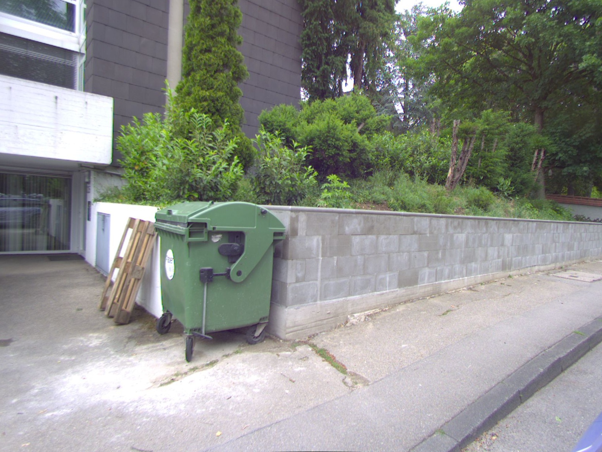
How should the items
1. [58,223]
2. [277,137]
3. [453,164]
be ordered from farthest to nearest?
[453,164], [58,223], [277,137]

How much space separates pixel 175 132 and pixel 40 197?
19.9 feet

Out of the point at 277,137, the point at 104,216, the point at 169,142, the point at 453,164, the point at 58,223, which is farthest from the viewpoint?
the point at 453,164

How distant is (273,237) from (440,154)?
32.2 ft

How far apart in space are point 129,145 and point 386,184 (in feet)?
17.8

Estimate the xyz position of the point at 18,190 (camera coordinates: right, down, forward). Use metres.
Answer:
(-6.84, -0.83, 9.39)

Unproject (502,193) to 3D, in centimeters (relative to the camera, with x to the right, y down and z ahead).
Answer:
(739, -114, 1332)

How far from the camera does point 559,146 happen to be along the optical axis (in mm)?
16912

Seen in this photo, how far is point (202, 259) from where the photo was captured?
350 centimetres

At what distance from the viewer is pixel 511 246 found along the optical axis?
7620 mm

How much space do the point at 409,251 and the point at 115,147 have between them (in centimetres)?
589

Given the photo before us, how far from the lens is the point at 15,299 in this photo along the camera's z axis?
5433mm

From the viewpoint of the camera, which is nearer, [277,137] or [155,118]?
[155,118]

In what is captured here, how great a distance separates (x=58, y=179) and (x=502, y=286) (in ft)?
34.7

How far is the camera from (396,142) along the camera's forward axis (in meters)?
11.5

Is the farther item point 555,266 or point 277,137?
point 555,266

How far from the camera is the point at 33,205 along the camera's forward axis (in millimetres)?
9623

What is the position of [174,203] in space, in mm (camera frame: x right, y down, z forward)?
(-1508, -259, 4558)

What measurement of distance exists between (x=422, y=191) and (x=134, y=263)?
22.6ft

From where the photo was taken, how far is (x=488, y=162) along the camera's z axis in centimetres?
1225

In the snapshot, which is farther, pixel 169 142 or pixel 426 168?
pixel 426 168

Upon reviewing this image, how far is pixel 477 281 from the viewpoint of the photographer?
6741 millimetres

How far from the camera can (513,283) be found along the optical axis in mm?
6982
